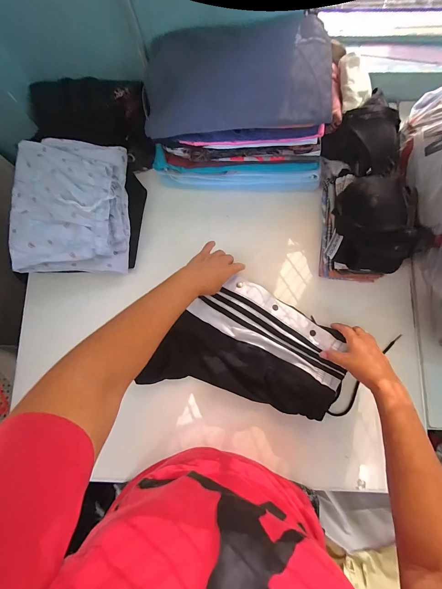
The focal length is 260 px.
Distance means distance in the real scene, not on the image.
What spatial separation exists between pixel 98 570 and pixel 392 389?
1.187 feet

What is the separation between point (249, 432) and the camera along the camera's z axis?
1.620 ft

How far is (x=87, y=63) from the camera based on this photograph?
636 mm

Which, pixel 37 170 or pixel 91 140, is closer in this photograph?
pixel 37 170

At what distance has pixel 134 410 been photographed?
0.501 m

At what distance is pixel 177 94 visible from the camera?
44.1 cm

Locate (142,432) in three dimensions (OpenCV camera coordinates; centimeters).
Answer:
(-14.8, 25.9, 49.6)

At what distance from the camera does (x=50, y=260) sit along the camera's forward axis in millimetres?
469

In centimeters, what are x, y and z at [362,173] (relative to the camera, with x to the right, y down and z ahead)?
(26.1, -22.3, 48.6)

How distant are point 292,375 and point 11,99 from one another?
0.744 m

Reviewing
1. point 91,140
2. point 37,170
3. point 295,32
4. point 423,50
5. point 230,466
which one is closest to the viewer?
point 230,466

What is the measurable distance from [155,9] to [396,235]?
21.40 inches

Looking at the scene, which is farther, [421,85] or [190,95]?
[421,85]

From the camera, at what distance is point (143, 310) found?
31.3 cm

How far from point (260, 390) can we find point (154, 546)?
0.302 meters

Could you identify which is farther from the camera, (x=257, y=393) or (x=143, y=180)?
(x=143, y=180)

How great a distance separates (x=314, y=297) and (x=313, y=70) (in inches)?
14.88

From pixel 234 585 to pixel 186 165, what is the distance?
1.854 ft

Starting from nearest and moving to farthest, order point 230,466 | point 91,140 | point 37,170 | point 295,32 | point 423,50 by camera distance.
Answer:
point 230,466 → point 295,32 → point 37,170 → point 91,140 → point 423,50

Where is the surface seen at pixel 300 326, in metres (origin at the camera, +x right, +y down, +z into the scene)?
(0.145, 0.059, 0.484)

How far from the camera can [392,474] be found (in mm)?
324

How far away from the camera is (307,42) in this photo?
416 mm

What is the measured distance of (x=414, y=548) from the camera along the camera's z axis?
0.885 ft
